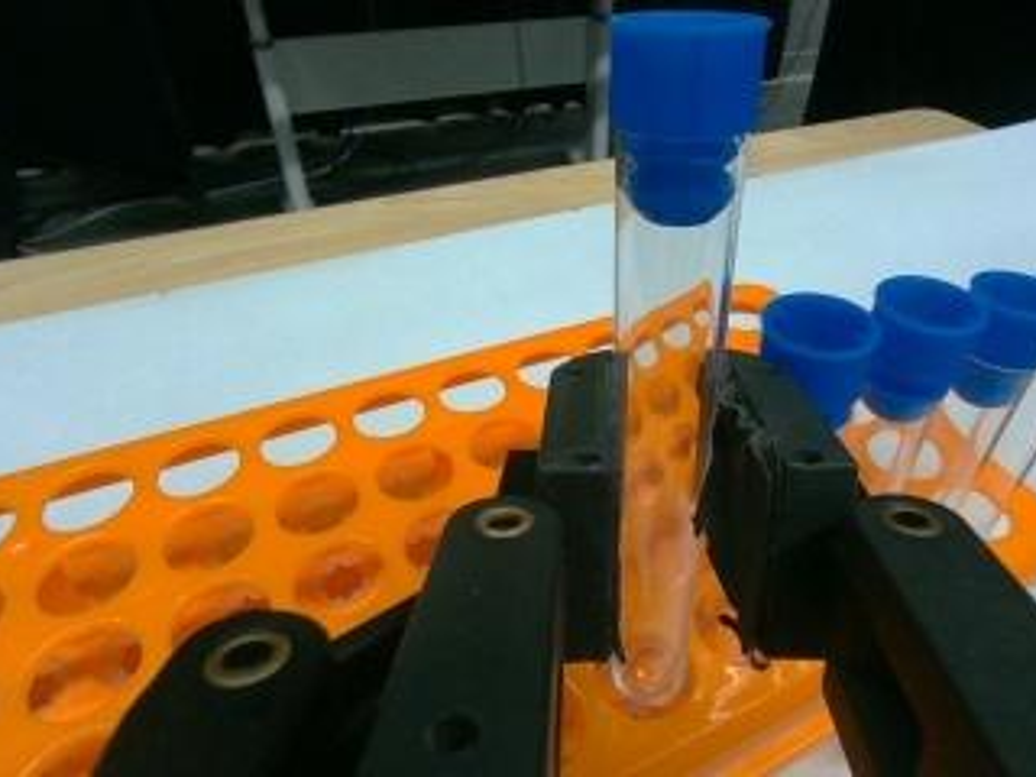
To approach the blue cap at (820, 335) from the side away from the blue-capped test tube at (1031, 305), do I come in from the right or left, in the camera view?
left
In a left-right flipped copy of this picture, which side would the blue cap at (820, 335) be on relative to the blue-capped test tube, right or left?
right
